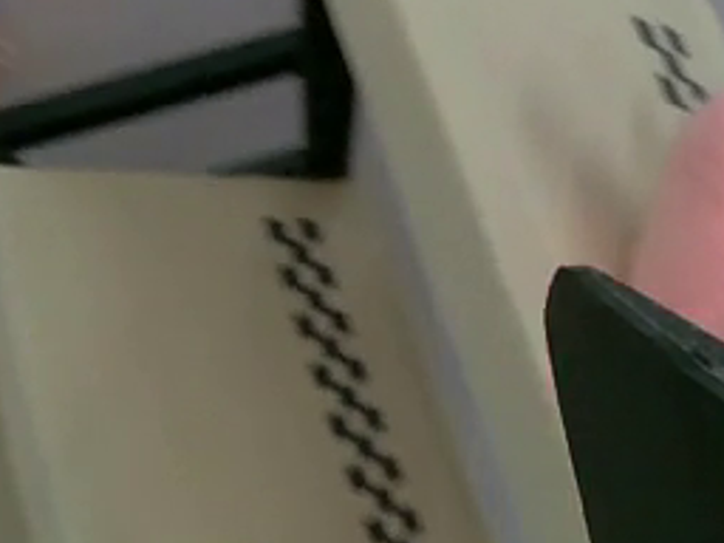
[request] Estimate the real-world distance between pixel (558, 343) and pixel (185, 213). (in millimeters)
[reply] 365 millimeters.
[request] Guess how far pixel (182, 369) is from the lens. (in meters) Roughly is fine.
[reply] 0.46 meters.
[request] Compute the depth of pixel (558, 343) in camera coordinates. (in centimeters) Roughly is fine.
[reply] 15 centimeters.
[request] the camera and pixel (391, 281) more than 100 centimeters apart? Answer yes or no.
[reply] No.
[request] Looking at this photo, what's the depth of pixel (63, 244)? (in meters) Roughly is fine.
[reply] 0.44 meters.
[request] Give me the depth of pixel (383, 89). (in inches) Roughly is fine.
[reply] 12 inches.
